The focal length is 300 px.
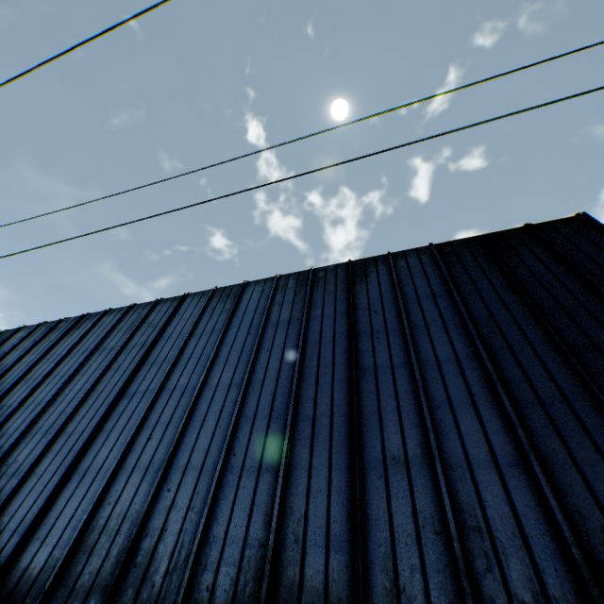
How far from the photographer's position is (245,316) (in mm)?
10578

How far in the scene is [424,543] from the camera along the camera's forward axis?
4566 millimetres

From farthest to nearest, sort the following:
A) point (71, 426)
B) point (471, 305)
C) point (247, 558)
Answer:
point (71, 426)
point (471, 305)
point (247, 558)

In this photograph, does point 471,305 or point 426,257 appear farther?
point 426,257

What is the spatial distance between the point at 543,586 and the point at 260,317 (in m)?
8.41

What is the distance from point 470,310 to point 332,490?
547 centimetres

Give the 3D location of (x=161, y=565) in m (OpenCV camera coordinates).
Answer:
(-2.50, 4.70, 5.38)

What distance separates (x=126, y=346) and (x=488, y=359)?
38.4 ft

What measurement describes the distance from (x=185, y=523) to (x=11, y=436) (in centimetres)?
762

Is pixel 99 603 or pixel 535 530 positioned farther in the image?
pixel 99 603

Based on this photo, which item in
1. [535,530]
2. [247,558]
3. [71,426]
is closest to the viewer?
[535,530]

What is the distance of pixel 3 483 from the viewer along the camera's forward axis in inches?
314

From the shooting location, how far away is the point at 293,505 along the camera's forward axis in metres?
5.50

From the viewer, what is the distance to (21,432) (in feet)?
30.1

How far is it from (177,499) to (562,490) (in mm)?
6824

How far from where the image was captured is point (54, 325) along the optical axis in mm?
14648

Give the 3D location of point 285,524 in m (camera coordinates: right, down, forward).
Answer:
(-0.29, 3.91, 5.31)

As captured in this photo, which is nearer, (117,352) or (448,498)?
(448,498)

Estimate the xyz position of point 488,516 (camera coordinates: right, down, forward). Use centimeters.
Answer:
(283, 326, 458)

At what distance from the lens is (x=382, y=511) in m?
5.02

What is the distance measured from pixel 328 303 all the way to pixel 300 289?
1.54 meters

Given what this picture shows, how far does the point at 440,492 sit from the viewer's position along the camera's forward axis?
4996 mm

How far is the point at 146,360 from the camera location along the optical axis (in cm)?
1034
